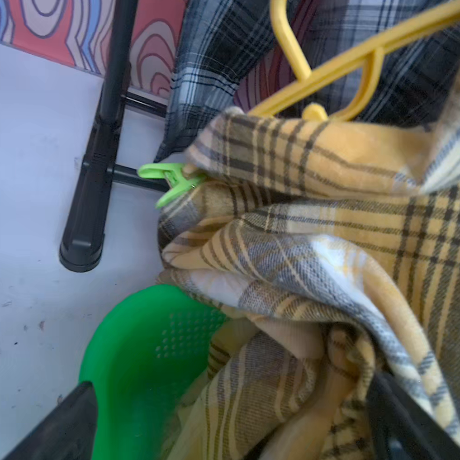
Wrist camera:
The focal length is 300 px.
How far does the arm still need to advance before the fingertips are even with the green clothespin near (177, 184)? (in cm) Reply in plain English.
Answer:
Counting only the direction the gripper points, the green clothespin near (177, 184) is ahead of the jaw tips by 10.9 centimeters.
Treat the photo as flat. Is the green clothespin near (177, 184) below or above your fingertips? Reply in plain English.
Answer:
In the photo, the green clothespin near (177, 184) is above the fingertips.
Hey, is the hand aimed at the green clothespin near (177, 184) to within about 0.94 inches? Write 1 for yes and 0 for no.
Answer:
0
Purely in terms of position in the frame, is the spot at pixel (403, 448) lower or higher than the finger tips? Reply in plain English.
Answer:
The spot at pixel (403, 448) is lower in the frame.
